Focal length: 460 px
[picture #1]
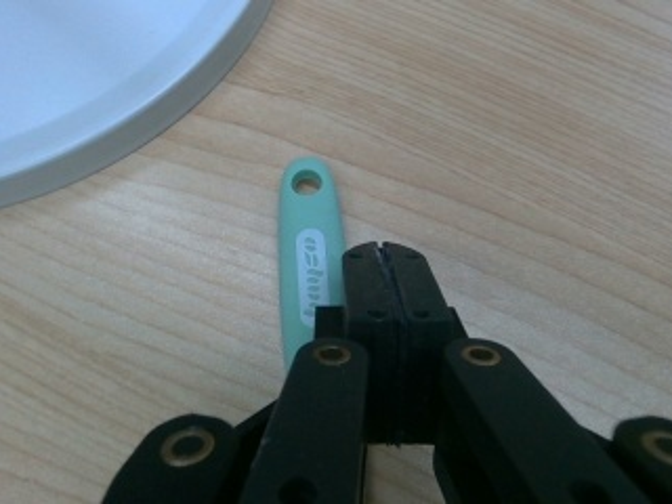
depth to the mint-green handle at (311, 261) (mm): 113
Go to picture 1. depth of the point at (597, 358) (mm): 112
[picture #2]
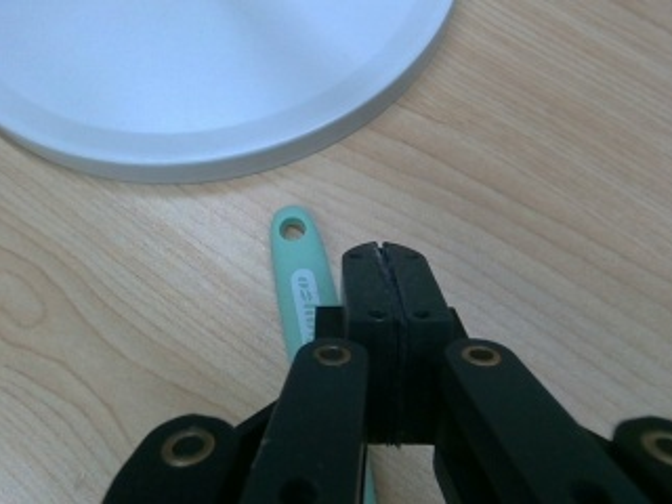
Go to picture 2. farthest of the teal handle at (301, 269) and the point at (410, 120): point at (410, 120)
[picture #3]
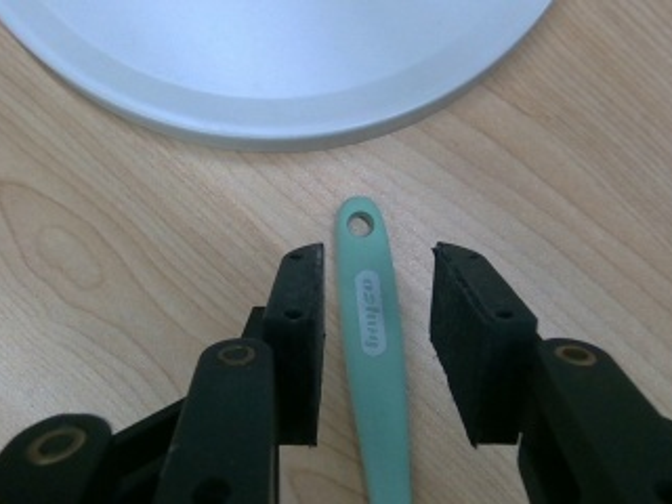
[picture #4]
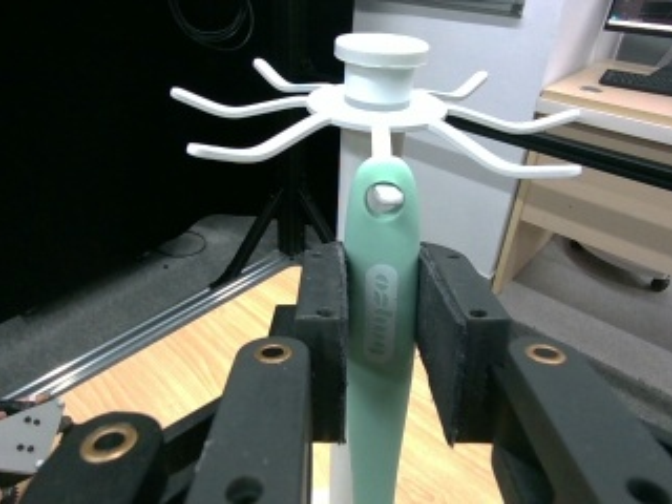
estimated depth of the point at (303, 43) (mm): 1424
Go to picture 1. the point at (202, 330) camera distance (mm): 115
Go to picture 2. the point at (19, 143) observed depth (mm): 158
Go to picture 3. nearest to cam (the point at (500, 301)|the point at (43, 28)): point at (500, 301)
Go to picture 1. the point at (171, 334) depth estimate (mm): 115
